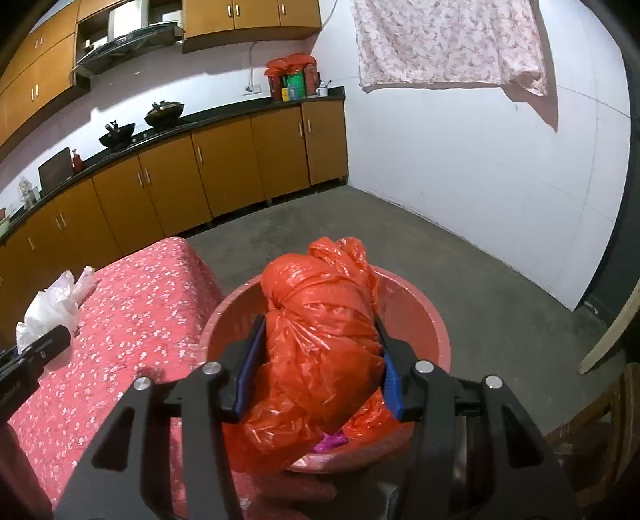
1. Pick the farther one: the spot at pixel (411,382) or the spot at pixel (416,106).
Of the spot at pixel (411,382) and the spot at pixel (416,106), the more remote from the camera is the spot at pixel (416,106).
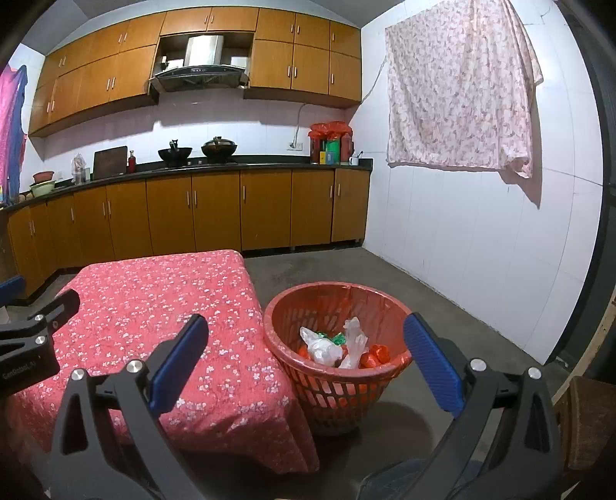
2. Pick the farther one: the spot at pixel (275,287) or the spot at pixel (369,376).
Of the spot at pixel (275,287) and the spot at pixel (369,376), the more remote from the camera is the spot at pixel (275,287).
